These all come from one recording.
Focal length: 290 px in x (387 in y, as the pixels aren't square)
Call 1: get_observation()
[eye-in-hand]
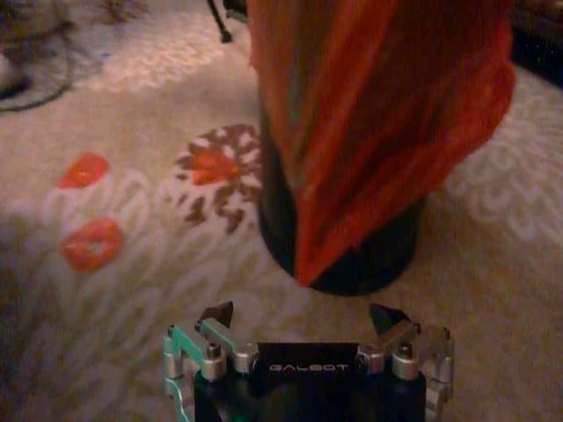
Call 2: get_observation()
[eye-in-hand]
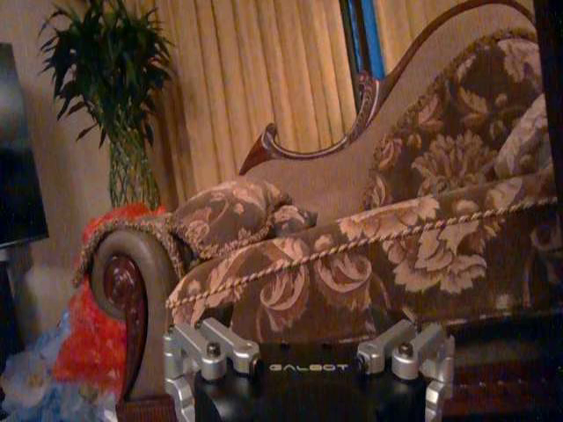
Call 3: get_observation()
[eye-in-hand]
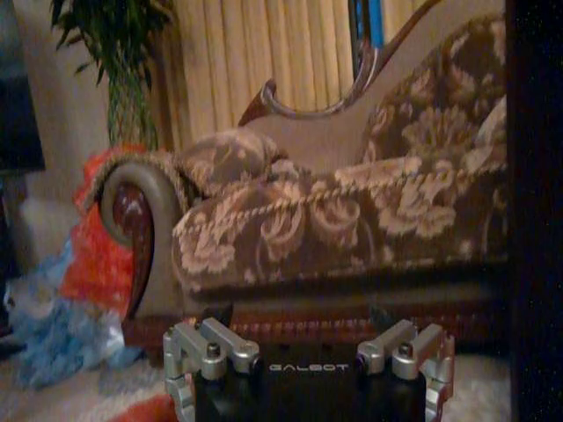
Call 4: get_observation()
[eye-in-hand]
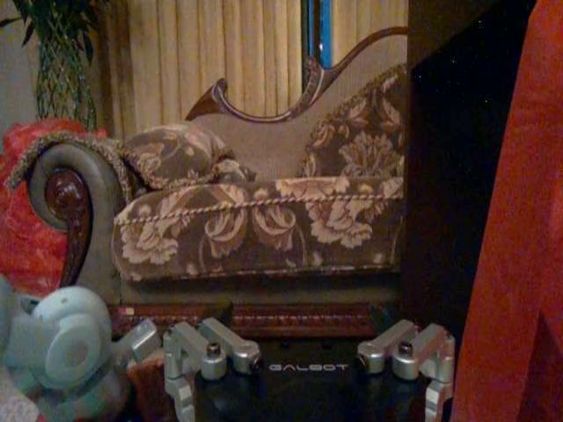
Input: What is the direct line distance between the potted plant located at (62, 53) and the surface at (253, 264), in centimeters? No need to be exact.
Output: 187
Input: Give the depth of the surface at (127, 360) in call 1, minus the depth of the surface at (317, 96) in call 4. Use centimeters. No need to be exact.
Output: -146
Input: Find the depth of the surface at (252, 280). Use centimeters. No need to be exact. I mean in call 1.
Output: 40
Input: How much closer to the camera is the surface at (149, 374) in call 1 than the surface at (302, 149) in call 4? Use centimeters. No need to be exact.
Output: 140
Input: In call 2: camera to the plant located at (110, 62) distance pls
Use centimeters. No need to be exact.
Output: 177
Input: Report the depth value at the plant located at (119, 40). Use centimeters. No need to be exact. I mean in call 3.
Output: 185
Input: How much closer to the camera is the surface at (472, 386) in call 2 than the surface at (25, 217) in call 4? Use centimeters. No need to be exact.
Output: 55
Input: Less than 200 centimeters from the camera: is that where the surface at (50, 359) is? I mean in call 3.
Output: Yes.
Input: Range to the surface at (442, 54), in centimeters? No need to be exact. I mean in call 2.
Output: 143
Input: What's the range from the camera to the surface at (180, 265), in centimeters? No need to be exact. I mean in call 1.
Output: 42
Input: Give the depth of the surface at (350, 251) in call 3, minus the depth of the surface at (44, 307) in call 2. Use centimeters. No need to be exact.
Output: -121
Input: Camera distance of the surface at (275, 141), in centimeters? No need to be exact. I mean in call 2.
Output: 179
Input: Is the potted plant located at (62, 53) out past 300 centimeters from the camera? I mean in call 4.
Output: No.
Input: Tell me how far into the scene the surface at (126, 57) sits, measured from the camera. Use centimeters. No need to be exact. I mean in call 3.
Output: 189
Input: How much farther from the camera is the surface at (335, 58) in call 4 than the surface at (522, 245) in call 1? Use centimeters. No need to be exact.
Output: 182
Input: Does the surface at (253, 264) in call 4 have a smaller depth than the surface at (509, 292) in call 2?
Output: No.
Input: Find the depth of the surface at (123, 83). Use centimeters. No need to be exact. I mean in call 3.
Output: 193
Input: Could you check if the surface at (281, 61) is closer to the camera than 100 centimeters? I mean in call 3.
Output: No.
